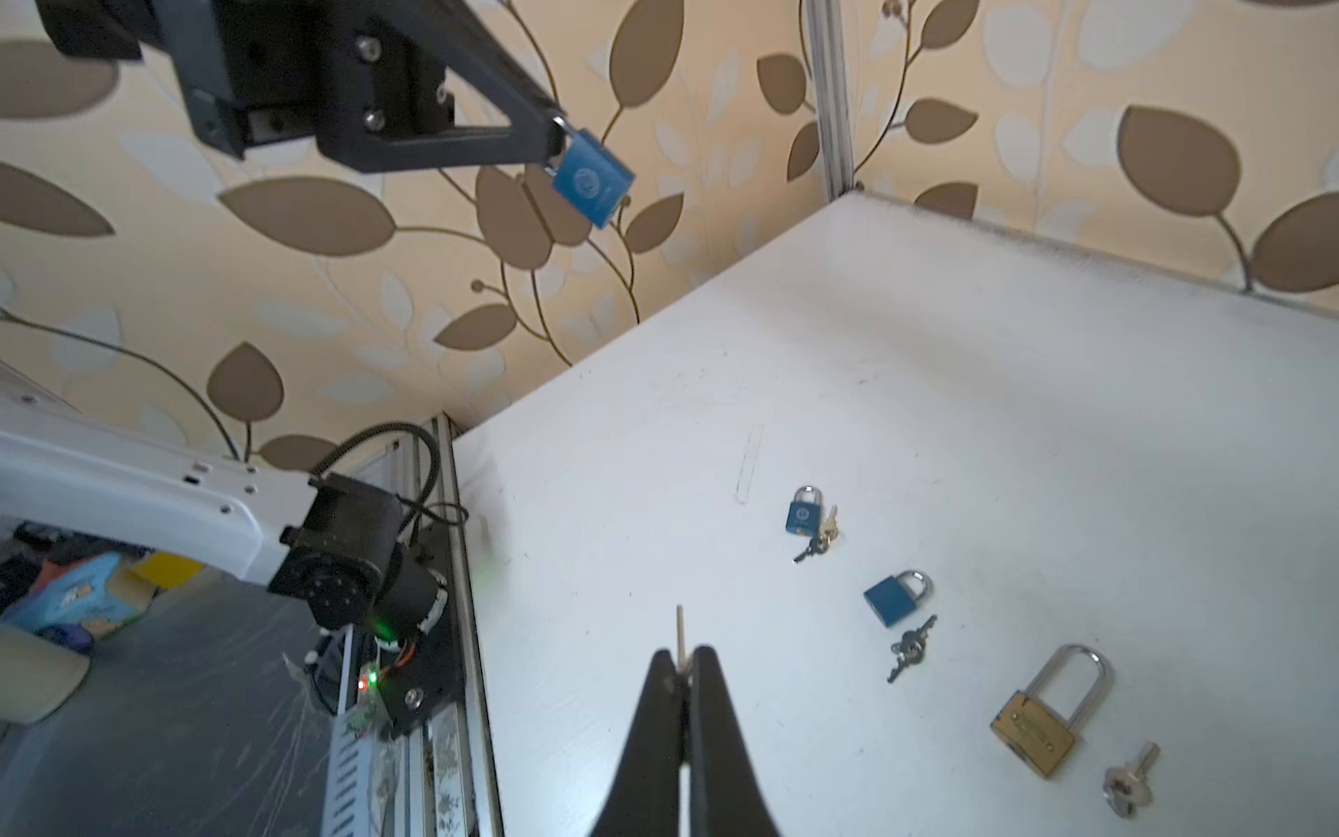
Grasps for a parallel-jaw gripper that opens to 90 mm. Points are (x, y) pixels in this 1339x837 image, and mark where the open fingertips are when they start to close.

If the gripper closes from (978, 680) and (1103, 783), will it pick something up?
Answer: Yes

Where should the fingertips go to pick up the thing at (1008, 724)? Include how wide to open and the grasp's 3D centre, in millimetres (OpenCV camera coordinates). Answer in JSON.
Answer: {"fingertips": [[1002, 769], [1063, 696]], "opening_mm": 53, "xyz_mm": [192, 169, 259]}

